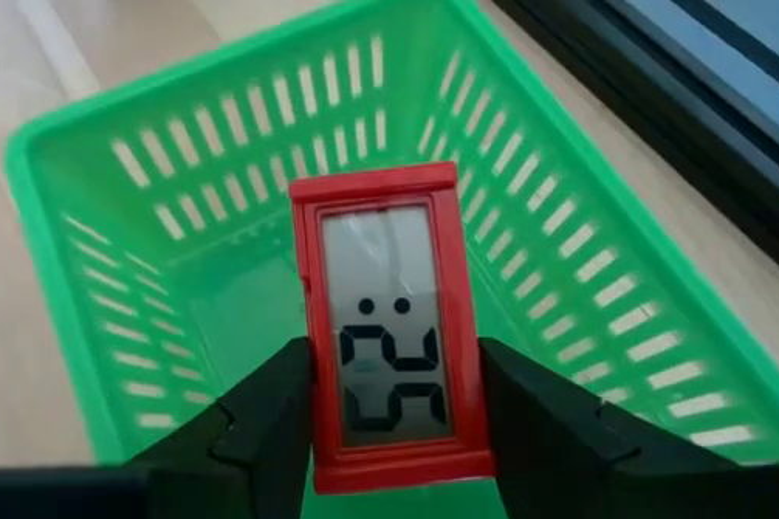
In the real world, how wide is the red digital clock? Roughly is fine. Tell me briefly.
About 0.03 m.
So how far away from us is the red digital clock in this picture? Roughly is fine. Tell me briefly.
It's about 0.10 m away.
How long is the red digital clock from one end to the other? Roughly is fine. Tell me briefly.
I'd put the red digital clock at 0.06 m.
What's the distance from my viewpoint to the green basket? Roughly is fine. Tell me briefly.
It's about 0.14 m away.
